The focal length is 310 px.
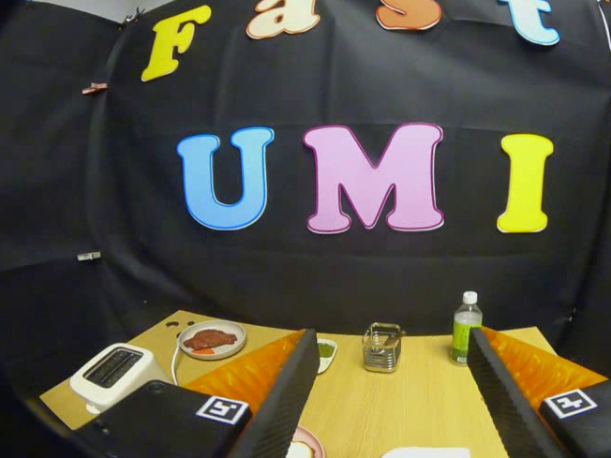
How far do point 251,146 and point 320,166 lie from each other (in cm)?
22.3

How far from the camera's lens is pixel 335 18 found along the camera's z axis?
0.729 meters

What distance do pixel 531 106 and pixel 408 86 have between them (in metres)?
0.371

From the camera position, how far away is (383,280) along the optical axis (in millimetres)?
834

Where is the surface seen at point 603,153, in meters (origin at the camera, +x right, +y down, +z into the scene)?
(0.883, -0.262, 0.575)

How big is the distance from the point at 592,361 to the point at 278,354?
1.134 m

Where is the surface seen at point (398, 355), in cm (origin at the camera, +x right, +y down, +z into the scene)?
(19.8, 34.6, 64.5)

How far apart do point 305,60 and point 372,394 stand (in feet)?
3.291

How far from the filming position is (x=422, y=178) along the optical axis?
75.3 cm

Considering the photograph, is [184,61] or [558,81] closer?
[558,81]

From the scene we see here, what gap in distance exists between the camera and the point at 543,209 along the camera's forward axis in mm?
675

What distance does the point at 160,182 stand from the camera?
99.3 centimetres

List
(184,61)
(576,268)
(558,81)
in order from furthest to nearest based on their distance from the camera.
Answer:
(184,61)
(576,268)
(558,81)

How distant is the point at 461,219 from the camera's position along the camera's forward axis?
2.449ft

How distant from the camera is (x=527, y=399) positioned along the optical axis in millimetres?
65

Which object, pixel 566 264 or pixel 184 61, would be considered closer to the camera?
pixel 566 264

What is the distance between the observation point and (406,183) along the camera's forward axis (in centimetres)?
76.7
